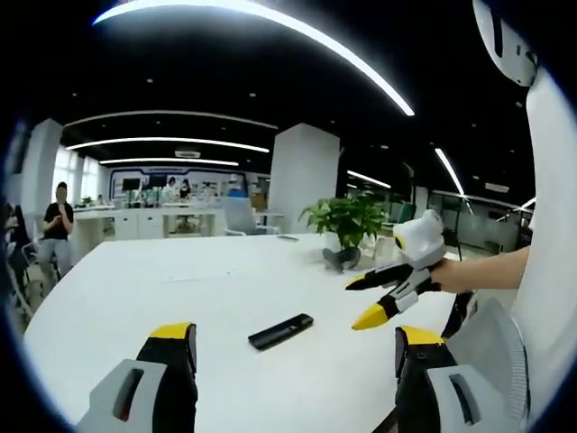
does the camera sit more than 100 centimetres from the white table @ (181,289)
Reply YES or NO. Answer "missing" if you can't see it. NO
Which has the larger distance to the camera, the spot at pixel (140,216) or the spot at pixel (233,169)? the spot at pixel (233,169)
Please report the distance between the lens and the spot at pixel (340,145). ~350 centimetres
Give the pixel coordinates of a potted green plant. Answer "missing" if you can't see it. (347,221)
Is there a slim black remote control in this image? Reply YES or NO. YES
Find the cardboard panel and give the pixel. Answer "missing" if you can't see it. missing
